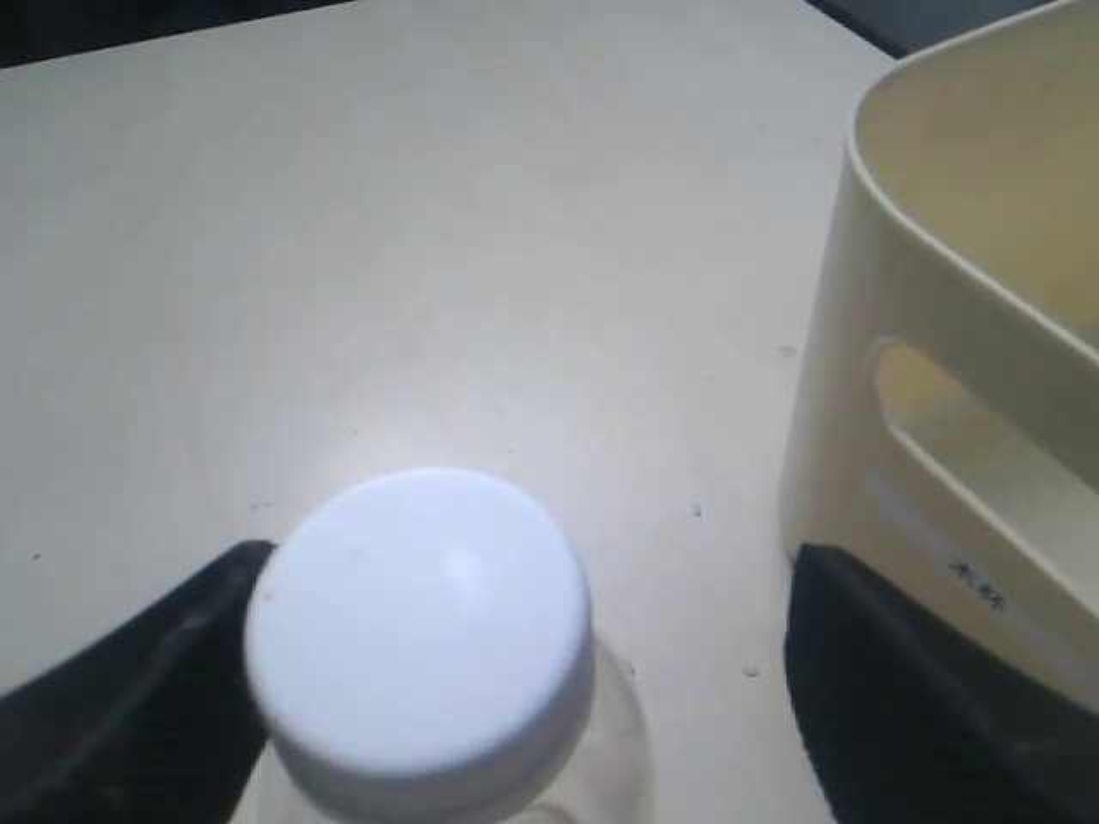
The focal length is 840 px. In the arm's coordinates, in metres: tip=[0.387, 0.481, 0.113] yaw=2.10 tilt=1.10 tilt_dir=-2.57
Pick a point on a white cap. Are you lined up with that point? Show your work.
White cap: at (421, 648)
Where the gripper would land if lowered vertically: (542, 601)
Error right in the image ≈ -0.010 m
Error up in the image ≈ -0.021 m
Image right, in the arm's axes = (cos(yaw), sin(yaw)) = (cos(2.10), sin(2.10)) = (-0.505, 0.863)
Image up, in the arm's axes = (-sin(yaw), cos(yaw)) = (-0.863, -0.505)
Move = error right * image right + error up * image up = -0.010 * (-0.505, 0.863) + (-0.021) * (-0.863, -0.505) = (0.023, 0.002) m
Goal = tip + move = (0.387, 0.481) + (0.023, 0.002) = (0.410, 0.483) m
Length of the move = sqrt(0.023^2 + 0.002^2) = 0.023 m
Lined up (within 0.02 m)? 0.023 >= 0.02, so no
